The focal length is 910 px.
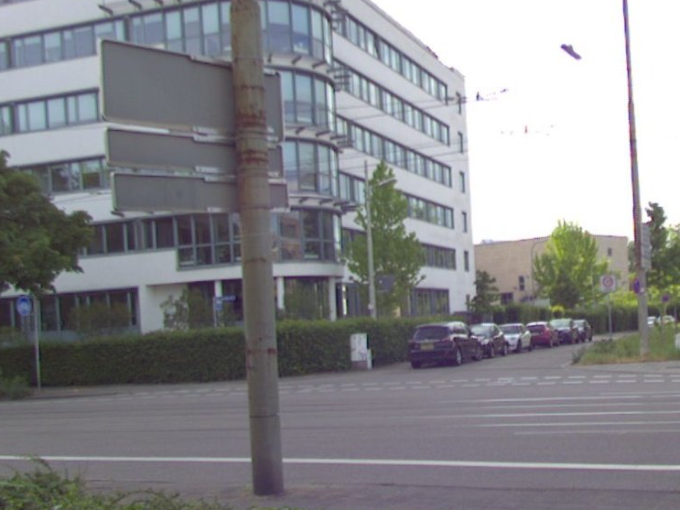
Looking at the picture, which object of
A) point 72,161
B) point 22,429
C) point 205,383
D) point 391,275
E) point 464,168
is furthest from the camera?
point 464,168

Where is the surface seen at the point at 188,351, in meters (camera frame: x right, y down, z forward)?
(-5.29, 3.34, 33.01)

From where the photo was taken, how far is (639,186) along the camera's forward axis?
97.7 feet

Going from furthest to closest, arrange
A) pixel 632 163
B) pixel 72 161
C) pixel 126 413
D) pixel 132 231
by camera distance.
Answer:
pixel 132 231 → pixel 72 161 → pixel 632 163 → pixel 126 413

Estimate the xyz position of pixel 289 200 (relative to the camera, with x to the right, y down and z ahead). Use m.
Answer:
(-0.52, -0.57, 10.18)

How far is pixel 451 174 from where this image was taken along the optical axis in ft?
234

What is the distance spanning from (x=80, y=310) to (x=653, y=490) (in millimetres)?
36134

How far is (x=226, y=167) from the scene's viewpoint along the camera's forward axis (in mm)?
9706

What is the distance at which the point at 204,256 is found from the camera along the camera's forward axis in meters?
48.1

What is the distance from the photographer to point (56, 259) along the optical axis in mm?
32158

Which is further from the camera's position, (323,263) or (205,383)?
(323,263)

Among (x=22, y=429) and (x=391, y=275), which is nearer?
(x=22, y=429)

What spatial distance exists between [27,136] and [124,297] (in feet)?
28.8

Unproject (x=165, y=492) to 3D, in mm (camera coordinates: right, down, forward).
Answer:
(-1942, 2589, 10347)

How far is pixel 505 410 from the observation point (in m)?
17.3

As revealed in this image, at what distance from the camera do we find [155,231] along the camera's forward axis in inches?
1748

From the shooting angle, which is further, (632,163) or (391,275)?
(391,275)

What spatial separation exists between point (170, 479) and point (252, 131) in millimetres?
4790

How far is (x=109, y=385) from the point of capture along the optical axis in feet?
114

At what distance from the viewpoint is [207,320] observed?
39184 mm

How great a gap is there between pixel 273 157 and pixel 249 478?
399 centimetres

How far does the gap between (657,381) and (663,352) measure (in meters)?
8.48

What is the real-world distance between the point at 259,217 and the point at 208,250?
110 feet
